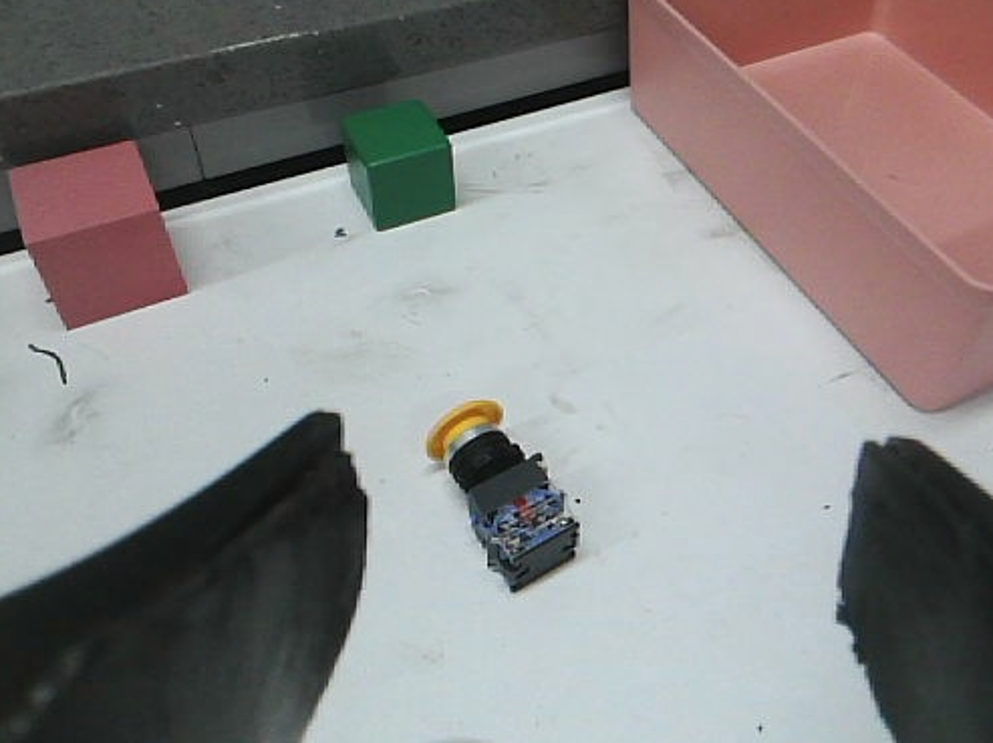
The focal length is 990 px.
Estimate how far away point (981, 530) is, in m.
0.088
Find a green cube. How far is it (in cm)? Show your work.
Pixel: (397, 145)
Edge pixels: (388, 108), (412, 220)
Span in the image = sqrt((412 - 388)^2 + (220 - 108)^2) = 115 px
True span: about 6.5 cm
Depth = focal length * true span / span in the image = 990 * 6.5 / 115 = 56.0 cm
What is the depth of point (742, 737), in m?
0.375
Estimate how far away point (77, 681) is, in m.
0.064
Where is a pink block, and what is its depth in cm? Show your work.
Pixel: (97, 242)
Edge pixels: (69, 158), (122, 312)
Span in the image = sqrt((122 - 69)^2 + (312 - 158)^2) = 163 px
True span: about 8.0 cm
Depth = focal length * true span / span in the image = 990 * 8.0 / 163 = 48.6 cm
